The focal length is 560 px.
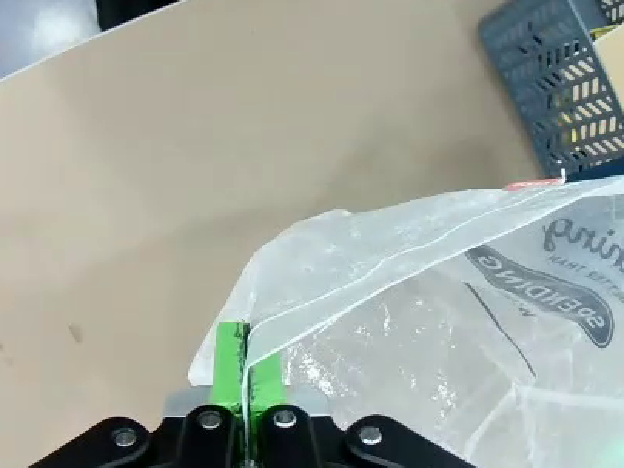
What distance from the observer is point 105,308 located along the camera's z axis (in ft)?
1.191

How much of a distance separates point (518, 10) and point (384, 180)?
0.171m

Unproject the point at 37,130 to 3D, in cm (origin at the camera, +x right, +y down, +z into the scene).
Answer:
(-18.4, -6.9, 34.1)

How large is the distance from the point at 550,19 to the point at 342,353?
0.930 feet

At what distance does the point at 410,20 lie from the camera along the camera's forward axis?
0.420 metres

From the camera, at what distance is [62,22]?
2.393 ft

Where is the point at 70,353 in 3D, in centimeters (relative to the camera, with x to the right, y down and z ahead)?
(-16.5, 8.5, 35.5)

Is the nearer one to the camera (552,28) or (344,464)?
(344,464)

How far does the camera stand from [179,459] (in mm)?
92

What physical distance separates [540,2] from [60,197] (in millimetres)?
369

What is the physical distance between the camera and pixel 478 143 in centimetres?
44.6

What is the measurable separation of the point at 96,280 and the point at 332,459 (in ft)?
0.987

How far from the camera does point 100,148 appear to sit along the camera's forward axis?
13.97 inches

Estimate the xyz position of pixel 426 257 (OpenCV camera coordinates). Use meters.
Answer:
(0.037, 0.008, 0.178)

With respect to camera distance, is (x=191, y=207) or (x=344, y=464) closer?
(x=344, y=464)

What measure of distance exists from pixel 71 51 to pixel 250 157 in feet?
0.481

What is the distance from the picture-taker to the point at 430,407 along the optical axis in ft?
1.255

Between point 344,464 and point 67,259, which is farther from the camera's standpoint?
point 67,259

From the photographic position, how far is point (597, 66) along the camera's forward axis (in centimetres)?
35.7

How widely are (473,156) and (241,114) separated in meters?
0.195

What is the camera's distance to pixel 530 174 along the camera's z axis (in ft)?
1.537
